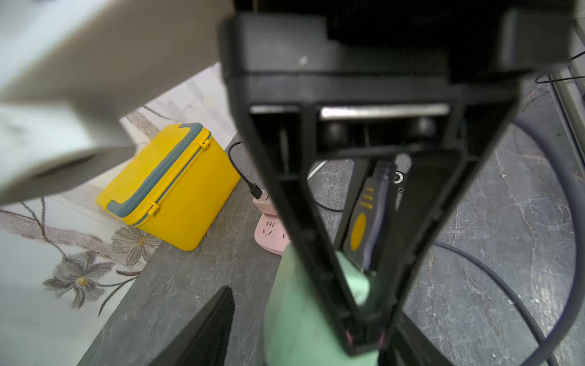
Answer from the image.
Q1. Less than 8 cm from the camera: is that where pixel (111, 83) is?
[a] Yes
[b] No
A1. a

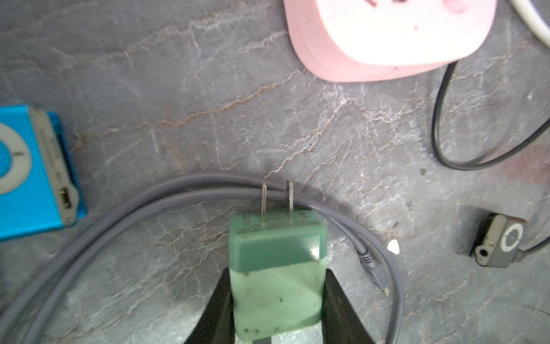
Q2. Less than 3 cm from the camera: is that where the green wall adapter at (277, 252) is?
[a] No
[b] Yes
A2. a

